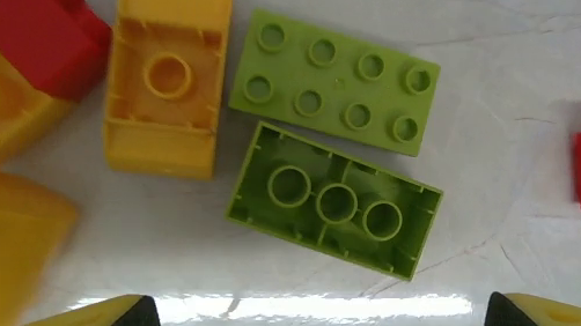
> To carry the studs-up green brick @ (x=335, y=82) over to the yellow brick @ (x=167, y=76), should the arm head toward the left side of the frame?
yes
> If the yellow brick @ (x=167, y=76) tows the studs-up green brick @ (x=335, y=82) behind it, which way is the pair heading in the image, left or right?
left
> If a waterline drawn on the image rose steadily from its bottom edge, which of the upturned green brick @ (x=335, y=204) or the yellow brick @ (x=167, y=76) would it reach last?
the yellow brick
